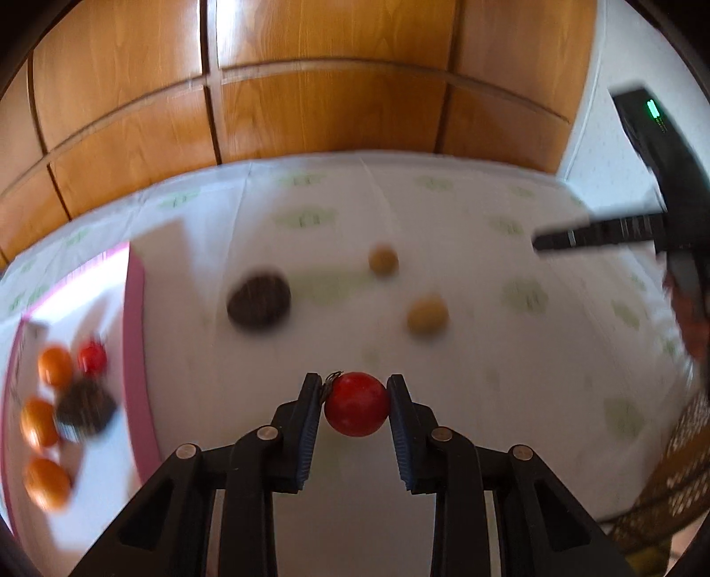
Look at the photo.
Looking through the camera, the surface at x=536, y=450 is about 5.0 inches away.
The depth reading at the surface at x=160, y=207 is 10.8 inches.
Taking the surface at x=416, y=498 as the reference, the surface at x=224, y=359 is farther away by 1.8 inches.
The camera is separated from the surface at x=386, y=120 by 14.6 inches.
